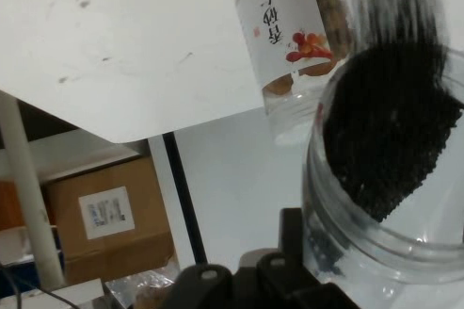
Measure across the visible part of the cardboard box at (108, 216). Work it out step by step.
Physical span ≈ 24.1 cm
Edge pixels: (97, 171), (123, 275)
Span in pixels = √((123 - 97)² + (275 - 171)²) = 107 px
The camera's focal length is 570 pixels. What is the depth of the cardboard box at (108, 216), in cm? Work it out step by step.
Depth = focal length · physical span / span in pixels = 570 · 24.1 / 107 = 128.4 cm
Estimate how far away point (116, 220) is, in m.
1.279
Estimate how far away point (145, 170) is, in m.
1.291
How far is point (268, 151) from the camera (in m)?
1.059
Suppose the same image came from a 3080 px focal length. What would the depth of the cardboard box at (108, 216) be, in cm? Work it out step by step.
Depth = focal length · physical span / span in pixels = 3080 · 24.1 / 107 = 693.7 cm
